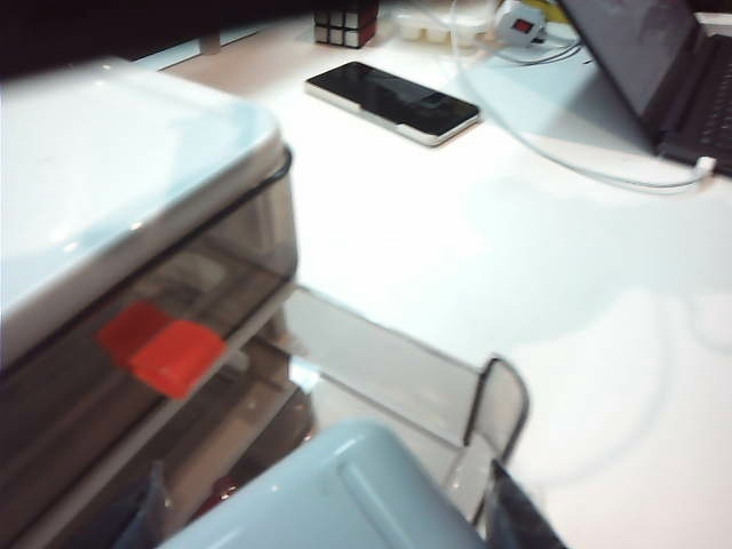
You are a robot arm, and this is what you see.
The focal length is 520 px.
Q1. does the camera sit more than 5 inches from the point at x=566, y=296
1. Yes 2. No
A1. 1

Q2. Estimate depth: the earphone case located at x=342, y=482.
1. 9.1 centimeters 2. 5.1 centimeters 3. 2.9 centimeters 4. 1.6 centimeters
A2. 1

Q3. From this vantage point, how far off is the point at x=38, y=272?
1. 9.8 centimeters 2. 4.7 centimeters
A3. 1

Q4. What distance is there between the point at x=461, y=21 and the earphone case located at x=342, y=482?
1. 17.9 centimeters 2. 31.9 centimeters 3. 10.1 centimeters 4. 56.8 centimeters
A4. 4

